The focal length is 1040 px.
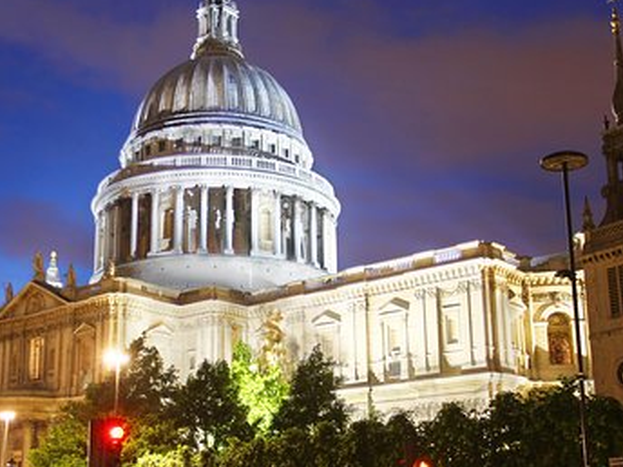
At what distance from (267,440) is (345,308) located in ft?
113

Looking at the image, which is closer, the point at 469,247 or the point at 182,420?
the point at 182,420

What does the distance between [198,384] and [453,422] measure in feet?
85.8

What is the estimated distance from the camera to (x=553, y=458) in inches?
1263

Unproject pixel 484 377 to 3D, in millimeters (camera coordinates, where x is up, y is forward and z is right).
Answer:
(-9214, 67311, 10974)

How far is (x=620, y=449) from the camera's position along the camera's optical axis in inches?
1242

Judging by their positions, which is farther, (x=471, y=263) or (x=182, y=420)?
(x=471, y=263)

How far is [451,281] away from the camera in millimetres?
71564

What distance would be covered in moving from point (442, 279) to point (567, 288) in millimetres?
8209

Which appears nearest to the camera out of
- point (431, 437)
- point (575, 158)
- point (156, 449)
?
point (575, 158)

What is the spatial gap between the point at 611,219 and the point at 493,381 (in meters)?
16.7

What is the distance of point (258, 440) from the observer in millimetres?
44532

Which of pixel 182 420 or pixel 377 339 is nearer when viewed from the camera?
pixel 182 420

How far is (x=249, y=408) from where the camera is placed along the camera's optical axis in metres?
61.5

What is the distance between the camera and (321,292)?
261 ft

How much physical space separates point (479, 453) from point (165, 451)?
78.8 ft

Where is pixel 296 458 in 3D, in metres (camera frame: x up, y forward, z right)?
(-9.00, 41.27, -0.62)

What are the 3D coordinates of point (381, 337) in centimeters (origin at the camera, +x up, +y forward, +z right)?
(-752, 7541, 498)

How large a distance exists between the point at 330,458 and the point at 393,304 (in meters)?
36.1

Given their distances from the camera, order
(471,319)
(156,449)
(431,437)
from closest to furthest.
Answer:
(431,437)
(156,449)
(471,319)

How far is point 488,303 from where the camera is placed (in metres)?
68.9

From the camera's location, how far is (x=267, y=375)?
65.6m

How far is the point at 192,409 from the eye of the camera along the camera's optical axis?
58.6 m
